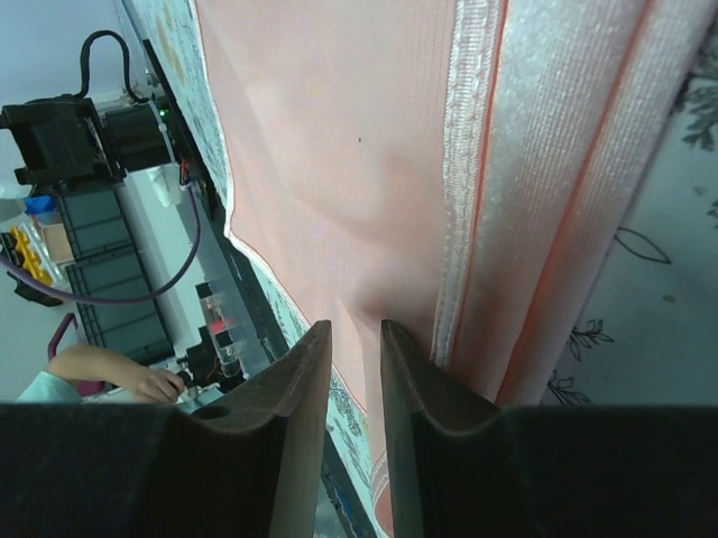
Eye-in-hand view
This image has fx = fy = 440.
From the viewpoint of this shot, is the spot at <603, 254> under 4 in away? Yes
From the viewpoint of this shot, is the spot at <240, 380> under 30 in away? No
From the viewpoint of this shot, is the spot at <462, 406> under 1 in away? No
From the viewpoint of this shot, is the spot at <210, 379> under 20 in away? No
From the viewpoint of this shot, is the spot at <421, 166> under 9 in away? Yes
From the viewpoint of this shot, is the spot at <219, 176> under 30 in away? Yes
